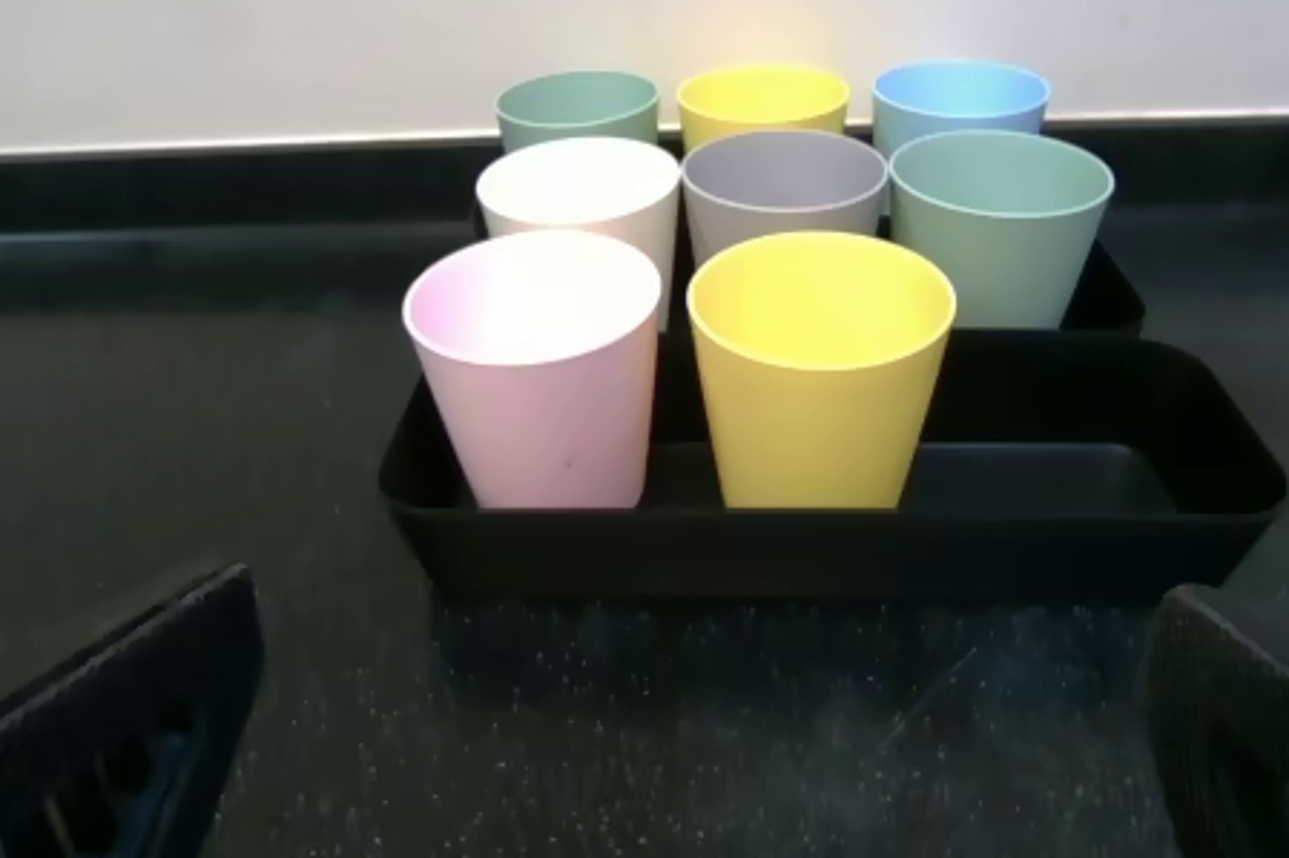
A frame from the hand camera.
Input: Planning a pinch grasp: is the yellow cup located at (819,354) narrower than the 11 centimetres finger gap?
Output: yes
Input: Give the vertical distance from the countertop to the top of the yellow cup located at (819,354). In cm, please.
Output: approximately 9.2 centimetres
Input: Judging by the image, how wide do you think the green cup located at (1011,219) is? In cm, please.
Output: approximately 6.3 centimetres
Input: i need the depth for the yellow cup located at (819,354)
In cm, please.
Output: approximately 29.4 centimetres
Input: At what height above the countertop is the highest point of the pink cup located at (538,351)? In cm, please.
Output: approximately 9.2 centimetres
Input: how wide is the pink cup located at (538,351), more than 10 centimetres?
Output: no
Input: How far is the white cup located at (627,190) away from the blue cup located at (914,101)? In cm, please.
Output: approximately 15.0 centimetres
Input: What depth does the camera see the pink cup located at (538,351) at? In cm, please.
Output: approximately 29.3 centimetres
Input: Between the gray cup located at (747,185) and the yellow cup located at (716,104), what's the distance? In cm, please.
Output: approximately 7.1 centimetres
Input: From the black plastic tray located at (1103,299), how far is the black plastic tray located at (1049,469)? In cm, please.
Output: approximately 7.4 centimetres
